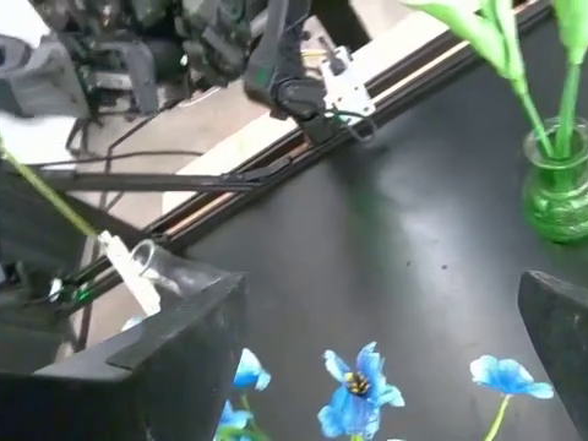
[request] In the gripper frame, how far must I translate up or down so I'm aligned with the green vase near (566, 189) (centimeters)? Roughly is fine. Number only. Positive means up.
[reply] -4
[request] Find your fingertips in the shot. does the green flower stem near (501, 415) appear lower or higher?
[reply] lower
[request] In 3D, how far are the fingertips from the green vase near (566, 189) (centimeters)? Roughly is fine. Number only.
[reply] 28
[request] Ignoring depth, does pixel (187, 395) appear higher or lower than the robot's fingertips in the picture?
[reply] lower
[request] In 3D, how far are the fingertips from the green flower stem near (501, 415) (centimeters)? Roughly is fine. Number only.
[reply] 31
